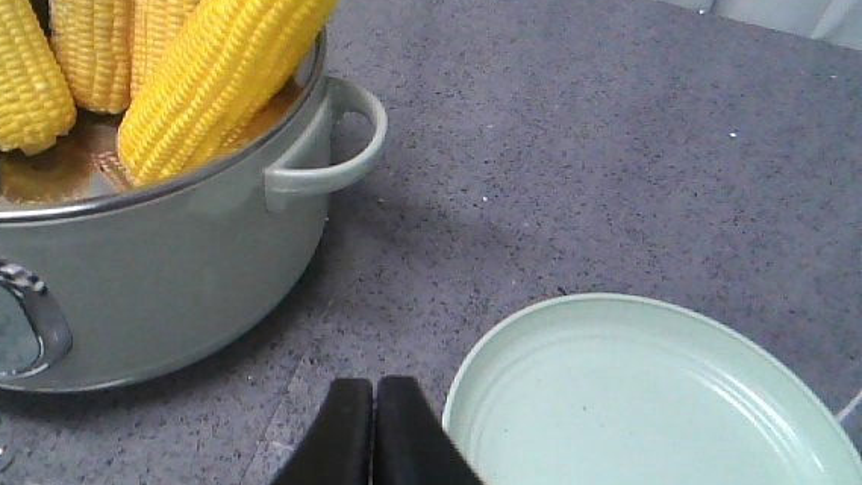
With the gripper as reference, the pale green plate at (655,447) sits to the right.
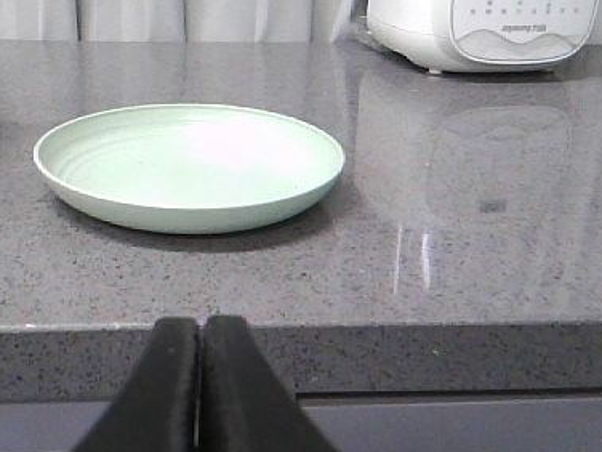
With the gripper as reference, the cream plate at (173,169) sits to the left.
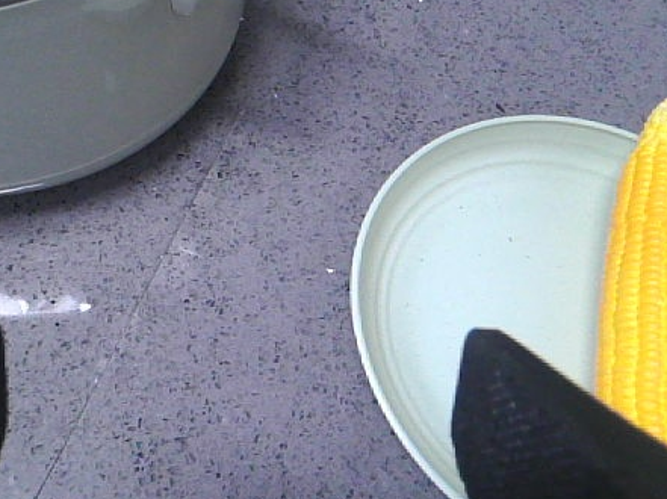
With the gripper as reference, the cream plate at (486,232) sits to the right.
